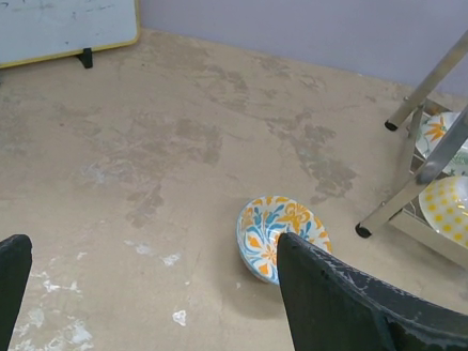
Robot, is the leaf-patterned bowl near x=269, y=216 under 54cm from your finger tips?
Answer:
yes
